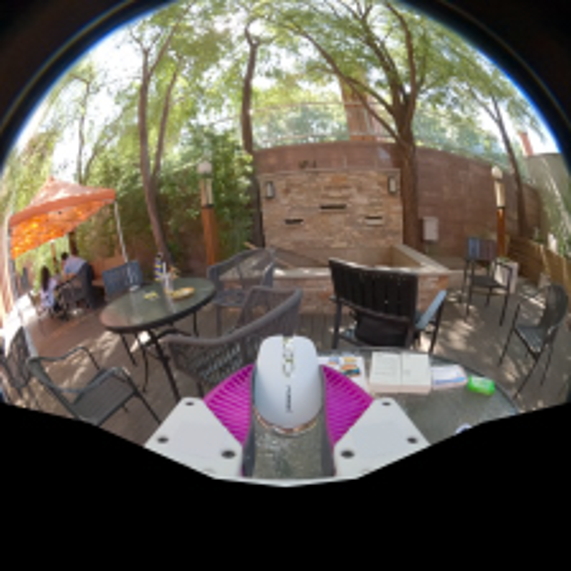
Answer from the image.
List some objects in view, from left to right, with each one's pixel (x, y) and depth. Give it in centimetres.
- round glass patio table: [149, 309], 100.7 cm
- lamp post: [205, 169], 296.7 cm
- gray wicker armchair: [238, 274], 233.0 cm
- gray wicker armchair: [294, 294], 84.2 cm
- black metal chair: [383, 309], 95.5 cm
- open book: [391, 370], 44.5 cm
- round glass patio table: [439, 414], 31.0 cm

